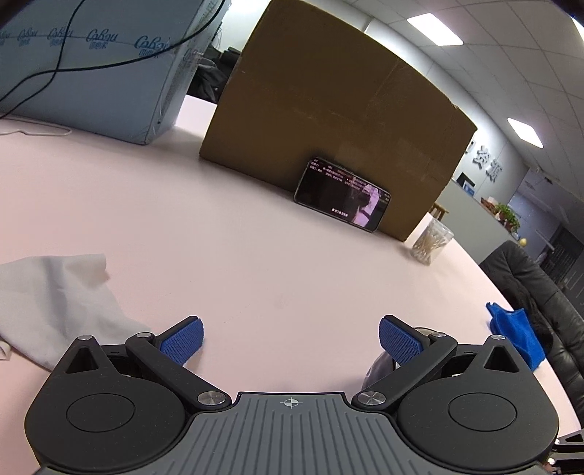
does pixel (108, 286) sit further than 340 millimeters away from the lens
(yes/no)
No

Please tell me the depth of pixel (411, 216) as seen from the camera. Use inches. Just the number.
19.4

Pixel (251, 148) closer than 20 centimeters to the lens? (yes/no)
No

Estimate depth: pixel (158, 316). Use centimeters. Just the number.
15.1

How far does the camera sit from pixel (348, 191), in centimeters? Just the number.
42.6

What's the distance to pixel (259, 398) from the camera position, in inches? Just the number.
2.4

